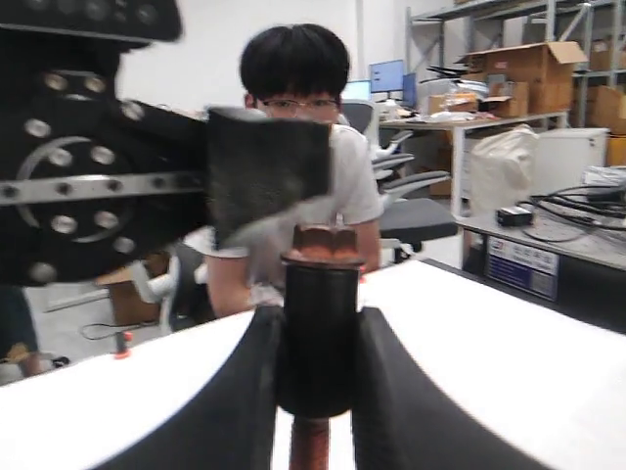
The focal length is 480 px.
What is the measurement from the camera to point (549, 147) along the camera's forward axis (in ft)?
10.614

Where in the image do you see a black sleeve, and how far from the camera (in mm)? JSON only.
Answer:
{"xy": [315, 333], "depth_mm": 105}

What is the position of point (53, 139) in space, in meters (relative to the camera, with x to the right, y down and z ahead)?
(-0.088, -0.024, 0.159)

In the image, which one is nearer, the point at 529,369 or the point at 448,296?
the point at 529,369

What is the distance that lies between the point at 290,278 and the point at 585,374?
458 millimetres

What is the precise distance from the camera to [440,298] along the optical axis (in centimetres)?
64.9

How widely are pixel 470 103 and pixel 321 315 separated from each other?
3.408 metres

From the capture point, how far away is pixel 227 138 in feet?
0.453

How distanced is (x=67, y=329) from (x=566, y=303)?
7.425ft

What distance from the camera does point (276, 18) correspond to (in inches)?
162.38

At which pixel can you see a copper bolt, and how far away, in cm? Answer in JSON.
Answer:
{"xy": [323, 243], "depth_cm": 11.0}

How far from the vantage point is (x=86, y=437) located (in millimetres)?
431

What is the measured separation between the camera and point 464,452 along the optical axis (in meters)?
0.064

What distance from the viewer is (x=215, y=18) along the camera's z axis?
3.815 m

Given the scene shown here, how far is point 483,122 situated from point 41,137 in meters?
3.303

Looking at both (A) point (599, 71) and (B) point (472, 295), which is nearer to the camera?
(B) point (472, 295)

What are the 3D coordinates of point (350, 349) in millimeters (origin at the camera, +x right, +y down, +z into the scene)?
(7, 30, 103)

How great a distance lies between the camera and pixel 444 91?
3.528 metres

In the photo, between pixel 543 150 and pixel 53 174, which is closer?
pixel 53 174
